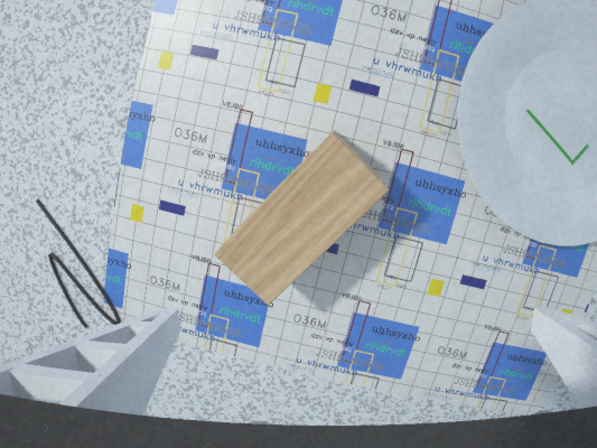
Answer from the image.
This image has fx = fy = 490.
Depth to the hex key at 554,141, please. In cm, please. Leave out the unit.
43
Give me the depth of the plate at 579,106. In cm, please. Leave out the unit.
42
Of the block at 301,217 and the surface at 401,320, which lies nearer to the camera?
block at 301,217
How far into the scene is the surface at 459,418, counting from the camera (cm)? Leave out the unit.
52
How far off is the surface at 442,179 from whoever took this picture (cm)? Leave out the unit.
46
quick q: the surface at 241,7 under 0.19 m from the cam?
No.
